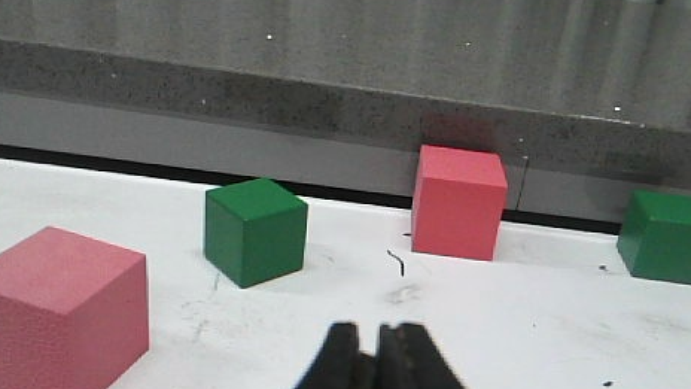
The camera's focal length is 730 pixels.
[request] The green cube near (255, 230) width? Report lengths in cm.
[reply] 6.4cm
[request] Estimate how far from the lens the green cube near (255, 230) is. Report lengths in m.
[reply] 0.443m
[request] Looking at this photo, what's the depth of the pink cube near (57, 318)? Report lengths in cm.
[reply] 31.7cm
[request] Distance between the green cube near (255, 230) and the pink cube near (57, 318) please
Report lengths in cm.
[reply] 14.4cm
